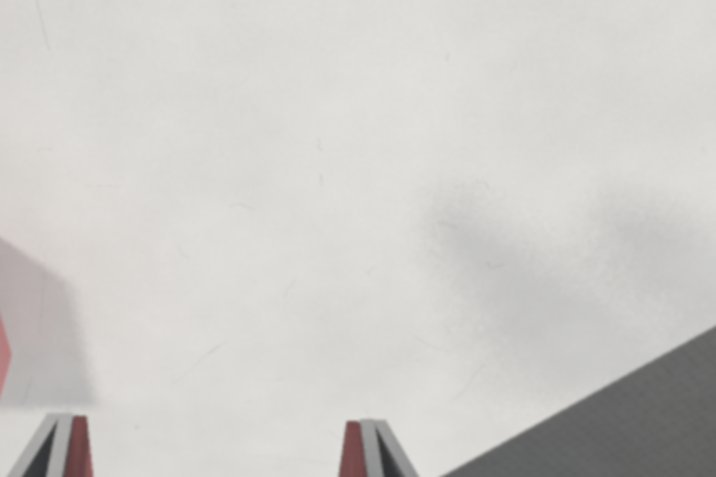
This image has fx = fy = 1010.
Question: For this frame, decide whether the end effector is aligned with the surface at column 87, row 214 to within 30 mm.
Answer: Nope.

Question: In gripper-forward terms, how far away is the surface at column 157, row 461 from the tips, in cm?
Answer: Around 13.0 cm.

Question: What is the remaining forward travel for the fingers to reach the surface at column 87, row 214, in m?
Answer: Around 0.134 m.

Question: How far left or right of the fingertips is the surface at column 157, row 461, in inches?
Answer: 0.9 in to the left.

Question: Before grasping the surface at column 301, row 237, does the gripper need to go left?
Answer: Nope.

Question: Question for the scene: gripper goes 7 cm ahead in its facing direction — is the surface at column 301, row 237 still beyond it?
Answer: Yep.

